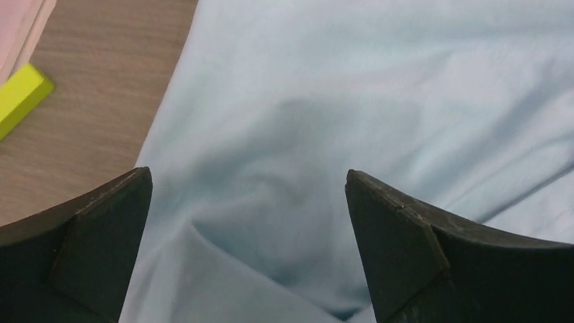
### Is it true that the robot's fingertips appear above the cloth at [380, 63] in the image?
no

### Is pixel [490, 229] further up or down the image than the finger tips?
down

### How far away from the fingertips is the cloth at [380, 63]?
12.2 centimetres

